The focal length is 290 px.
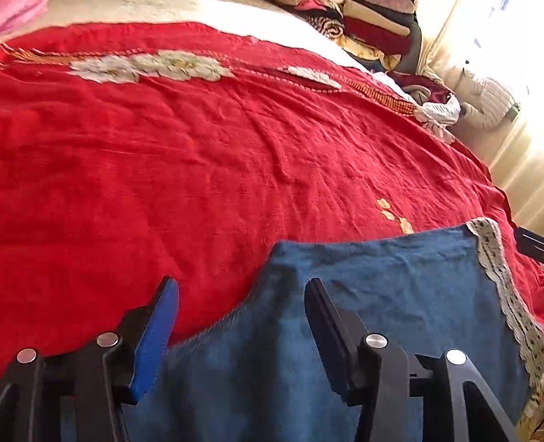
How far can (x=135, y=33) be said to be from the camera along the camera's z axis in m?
0.359

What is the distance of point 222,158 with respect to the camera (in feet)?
0.695

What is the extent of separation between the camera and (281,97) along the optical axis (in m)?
0.317

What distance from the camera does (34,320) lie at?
0.095 m

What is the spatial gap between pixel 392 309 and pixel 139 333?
0.474ft

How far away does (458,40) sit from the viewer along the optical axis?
4.060 ft

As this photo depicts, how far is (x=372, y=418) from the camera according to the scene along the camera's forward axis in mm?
49

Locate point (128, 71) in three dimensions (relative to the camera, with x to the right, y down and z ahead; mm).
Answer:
(-157, -168, 262)

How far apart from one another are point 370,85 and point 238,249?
492 mm

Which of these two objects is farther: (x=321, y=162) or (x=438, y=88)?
(x=438, y=88)

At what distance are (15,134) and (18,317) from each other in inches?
5.43

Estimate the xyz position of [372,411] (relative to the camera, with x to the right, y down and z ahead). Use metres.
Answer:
(0.024, 0.042, 0.051)

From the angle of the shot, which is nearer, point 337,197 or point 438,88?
point 337,197

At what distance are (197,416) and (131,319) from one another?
0.046 m

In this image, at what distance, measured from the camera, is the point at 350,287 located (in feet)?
0.538

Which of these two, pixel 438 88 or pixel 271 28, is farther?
pixel 438 88

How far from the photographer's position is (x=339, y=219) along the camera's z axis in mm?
220
